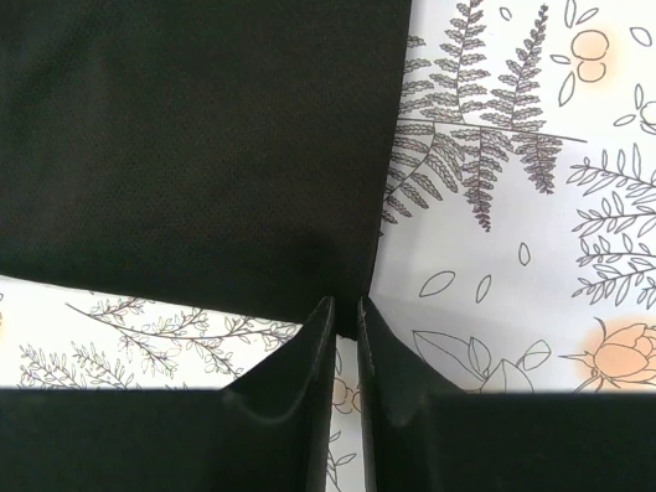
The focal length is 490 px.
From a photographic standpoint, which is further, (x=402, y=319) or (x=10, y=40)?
(x=10, y=40)

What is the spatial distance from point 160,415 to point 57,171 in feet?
0.575

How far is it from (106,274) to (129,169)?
1.60 inches

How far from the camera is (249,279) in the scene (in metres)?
0.163

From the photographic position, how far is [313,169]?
0.494 ft

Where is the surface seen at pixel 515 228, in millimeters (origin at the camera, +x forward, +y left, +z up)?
(134, -53, 5)

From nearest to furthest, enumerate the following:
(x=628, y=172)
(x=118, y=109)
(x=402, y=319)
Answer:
(x=628, y=172), (x=402, y=319), (x=118, y=109)

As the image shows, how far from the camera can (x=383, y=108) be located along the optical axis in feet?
0.463

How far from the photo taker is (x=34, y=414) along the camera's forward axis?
0.113ft

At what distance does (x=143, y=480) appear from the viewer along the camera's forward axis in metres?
0.034

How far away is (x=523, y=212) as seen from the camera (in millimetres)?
133

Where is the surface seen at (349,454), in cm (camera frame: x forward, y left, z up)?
(16.0, -0.7, -6.9)

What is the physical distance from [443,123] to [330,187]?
38 millimetres

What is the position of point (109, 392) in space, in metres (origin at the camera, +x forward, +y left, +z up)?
(0.036, 0.016, -0.011)

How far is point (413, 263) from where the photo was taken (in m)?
0.145

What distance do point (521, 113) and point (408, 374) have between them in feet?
0.271

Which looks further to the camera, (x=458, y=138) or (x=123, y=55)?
(x=123, y=55)

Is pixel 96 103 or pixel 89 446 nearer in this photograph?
pixel 89 446

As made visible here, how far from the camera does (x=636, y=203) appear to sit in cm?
12.4

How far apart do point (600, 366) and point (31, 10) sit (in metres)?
0.219

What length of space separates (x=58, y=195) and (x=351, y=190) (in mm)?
112

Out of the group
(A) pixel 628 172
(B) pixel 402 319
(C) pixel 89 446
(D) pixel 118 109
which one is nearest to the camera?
(C) pixel 89 446

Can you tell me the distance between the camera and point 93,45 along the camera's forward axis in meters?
0.169
